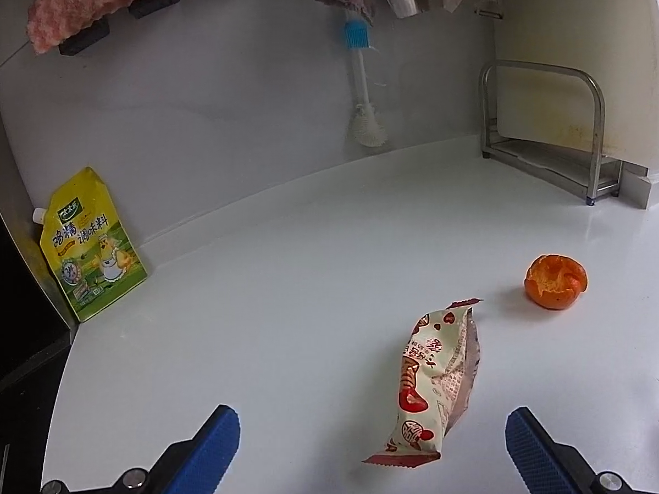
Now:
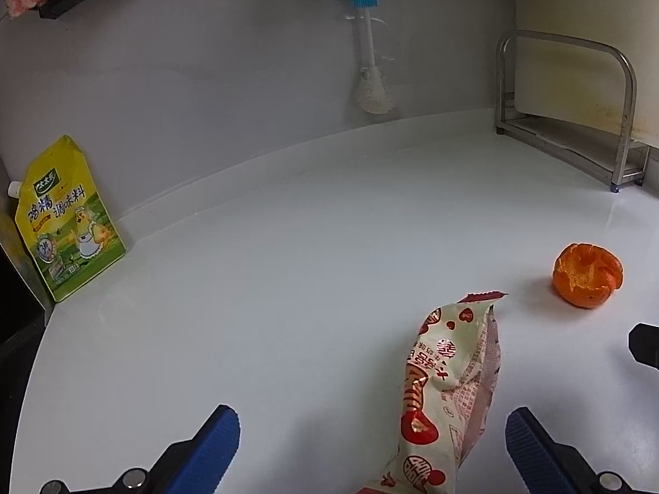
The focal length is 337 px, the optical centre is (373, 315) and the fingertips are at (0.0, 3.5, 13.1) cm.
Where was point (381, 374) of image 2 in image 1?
[380, 369]
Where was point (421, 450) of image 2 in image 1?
[415, 416]
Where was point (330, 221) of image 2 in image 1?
[333, 246]
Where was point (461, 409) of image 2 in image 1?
[449, 393]
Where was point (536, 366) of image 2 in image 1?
[511, 360]
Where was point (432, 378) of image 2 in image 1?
[423, 366]
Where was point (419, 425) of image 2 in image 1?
[412, 398]
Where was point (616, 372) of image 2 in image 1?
[586, 364]
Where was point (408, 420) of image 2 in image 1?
[403, 395]
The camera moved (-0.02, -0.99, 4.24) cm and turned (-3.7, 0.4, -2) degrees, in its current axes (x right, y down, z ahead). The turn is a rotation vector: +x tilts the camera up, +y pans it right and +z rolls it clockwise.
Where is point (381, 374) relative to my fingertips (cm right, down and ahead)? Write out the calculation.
Same point in image 1: (380, 369)
Lens distortion: small
Without the rotation = (380, 369) rotated by (3.7, -0.4, 2) degrees = (376, 347)
Disparity in y = 347 - 374 = -27 px
Pixels from centre = 347 - 315 = 32 px
Depth = (focal length * move down - pixels from centre * move ahead) / disparity = (337 * (-0.99) - 32 * 4.24) / (-27) = (-333.63 - 135.68) / (-27) = -469.31 / (-27) = 17.4 cm
Right of the camera = (x - centre x) * depth / focal length = (381 - 373) * 17.4 / 337 = 0.4 cm
Down from the camera = (y - centre y) * depth / focal length = (374 - 315) * 17.4 / 337 = 3.0 cm
From the fingertips = (right, down, depth) - fingertips = (0.4, 3.0, 17.4) - (0.0, 3.5, 13.1) = (0.4, -0.5, 4.3) cm
Between the fingers? no
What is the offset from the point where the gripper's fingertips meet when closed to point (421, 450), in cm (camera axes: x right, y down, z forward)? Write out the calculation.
Same point in image 1: (415, 416)
Lens distortion: too large to triangulate
Depth ~ 11.2 cm
Right of the camera ~ 1.7 cm
Down from the camera ~ 4.8 cm
From the fingertips = (right, down, depth) - fingertips = (1.7, 4.8, 11.2) - (0.0, 3.5, 13.1) = (1.7, 1.3, -1.9) cm
Between the fingers? yes
